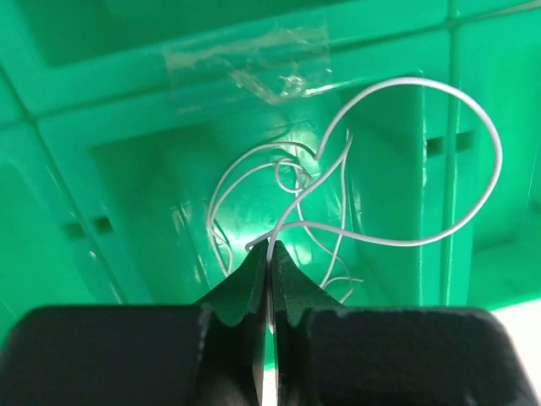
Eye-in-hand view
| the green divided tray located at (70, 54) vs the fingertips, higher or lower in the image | higher |
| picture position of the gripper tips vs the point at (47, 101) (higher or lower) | lower |
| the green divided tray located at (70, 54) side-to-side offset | 2.2 in to the left |
